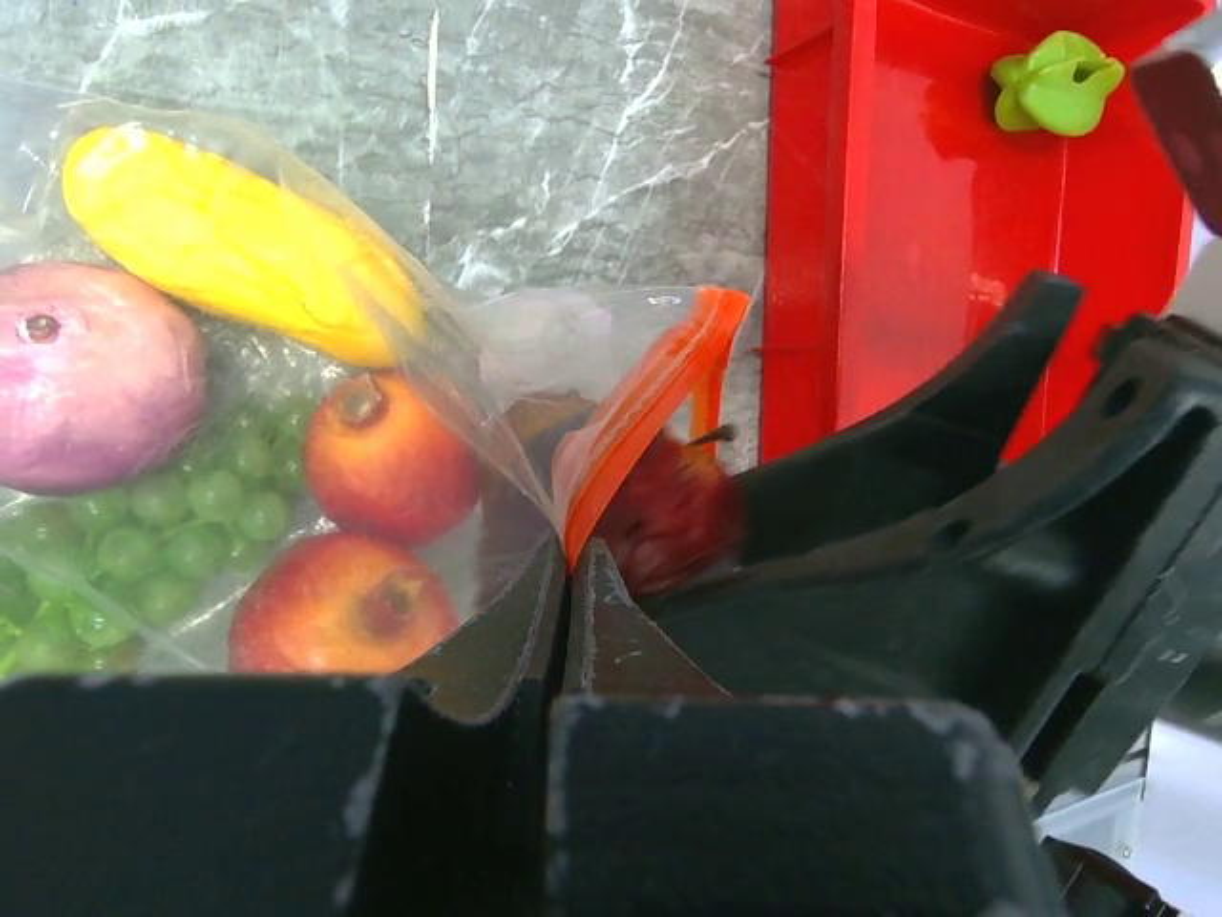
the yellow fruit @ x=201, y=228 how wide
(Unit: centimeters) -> It's about 4.7 cm across.
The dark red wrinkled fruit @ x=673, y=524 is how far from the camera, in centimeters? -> About 17.2 cm from the camera.
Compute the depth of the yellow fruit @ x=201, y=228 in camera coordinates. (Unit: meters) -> Roughly 0.233 m from the viewpoint.
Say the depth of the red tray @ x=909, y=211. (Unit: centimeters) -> Somewhere near 44.2 cm.
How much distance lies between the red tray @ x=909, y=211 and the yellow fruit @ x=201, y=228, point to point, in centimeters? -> Roughly 37.9 cm.
